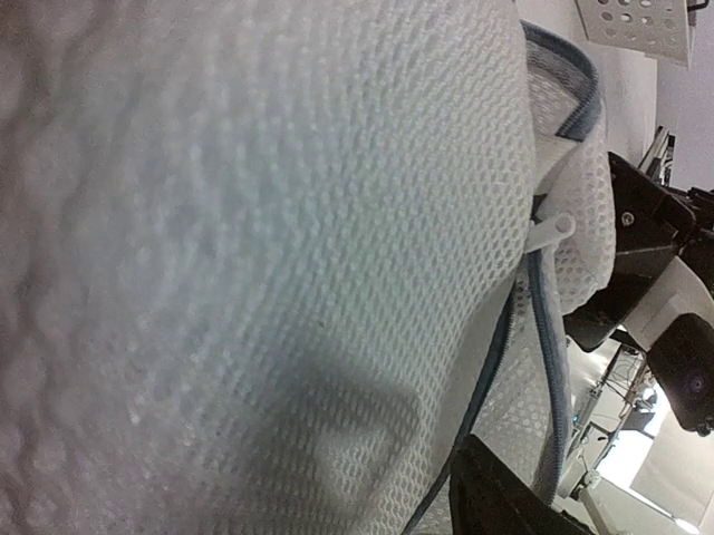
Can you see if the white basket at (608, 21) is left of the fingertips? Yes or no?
No.
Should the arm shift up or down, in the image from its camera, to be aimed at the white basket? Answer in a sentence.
To line up on the white basket, the camera view shows the gripper should go up.
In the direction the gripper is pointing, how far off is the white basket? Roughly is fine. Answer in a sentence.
The forward distance from the fingertips along the tool axis to the white basket is 18 cm.
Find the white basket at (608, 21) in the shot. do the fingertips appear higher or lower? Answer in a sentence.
The fingertips are lower in the shot.
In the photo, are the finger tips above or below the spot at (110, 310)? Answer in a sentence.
The finger tips appear below the spot at (110, 310) in the photo.
